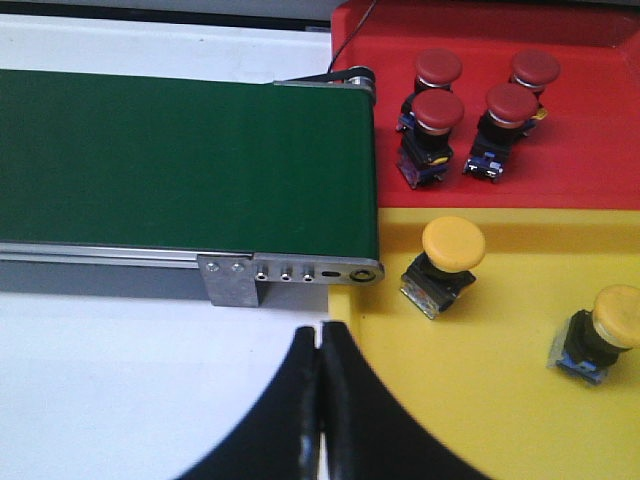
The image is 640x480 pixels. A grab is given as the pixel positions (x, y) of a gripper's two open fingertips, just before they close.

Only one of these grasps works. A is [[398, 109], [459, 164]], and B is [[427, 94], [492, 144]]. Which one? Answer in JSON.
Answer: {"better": "A", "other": "slips"}

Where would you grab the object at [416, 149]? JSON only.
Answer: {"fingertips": [[392, 126], [468, 145]]}

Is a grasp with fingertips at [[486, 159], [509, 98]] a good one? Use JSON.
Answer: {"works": true}

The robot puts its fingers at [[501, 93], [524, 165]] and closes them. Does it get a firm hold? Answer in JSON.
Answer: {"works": true}

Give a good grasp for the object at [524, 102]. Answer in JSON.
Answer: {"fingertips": [[463, 115], [538, 142]]}

